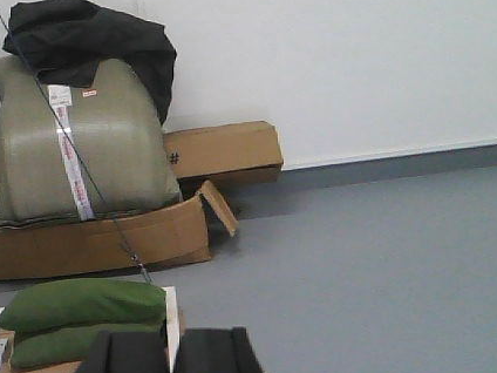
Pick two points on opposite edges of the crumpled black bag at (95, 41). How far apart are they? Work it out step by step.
Actual span ≈ 29.1 cm
Opposite edges: (80, 87), (106, 9)
Span in the image = sqrt((106 - 80)^2 + (87 - 9)^2) = 82 px
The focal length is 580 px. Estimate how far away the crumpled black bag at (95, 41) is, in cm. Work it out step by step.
Depth = focal length * actual span / span in the image = 580 * 29.1 / 82 = 205.8 cm
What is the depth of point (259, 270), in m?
2.006
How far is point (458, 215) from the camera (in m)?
2.197
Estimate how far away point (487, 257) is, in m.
1.905
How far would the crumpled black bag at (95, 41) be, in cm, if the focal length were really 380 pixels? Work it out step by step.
Depth = focal length * actual span / span in the image = 380 * 29.1 / 82 = 134.9 cm
